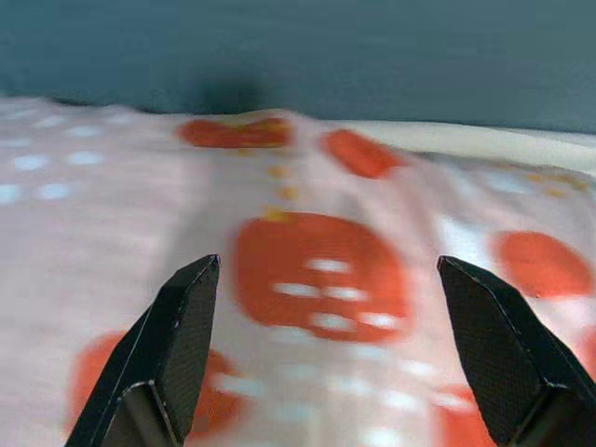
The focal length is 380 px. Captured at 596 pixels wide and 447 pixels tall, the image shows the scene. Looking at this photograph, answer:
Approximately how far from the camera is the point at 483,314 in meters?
0.087

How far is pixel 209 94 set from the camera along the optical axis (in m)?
0.316

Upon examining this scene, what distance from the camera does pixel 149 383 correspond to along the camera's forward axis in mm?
66

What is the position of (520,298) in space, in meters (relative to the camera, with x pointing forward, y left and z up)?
(0.084, -0.050, -0.018)

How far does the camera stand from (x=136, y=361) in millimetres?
70

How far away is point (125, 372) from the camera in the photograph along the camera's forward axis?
0.068 metres

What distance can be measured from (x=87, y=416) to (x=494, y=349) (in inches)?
3.16

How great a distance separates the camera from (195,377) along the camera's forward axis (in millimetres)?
83

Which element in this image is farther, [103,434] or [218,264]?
[218,264]

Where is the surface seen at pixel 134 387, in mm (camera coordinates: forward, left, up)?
(66, 29, -30)

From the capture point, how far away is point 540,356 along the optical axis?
0.070 m

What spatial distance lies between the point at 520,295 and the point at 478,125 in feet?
1.424

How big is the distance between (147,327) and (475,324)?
0.075m

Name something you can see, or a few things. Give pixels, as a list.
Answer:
- pillow (94, 223)

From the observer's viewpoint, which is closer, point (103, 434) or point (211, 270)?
point (103, 434)

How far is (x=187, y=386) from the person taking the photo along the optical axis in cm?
7.9
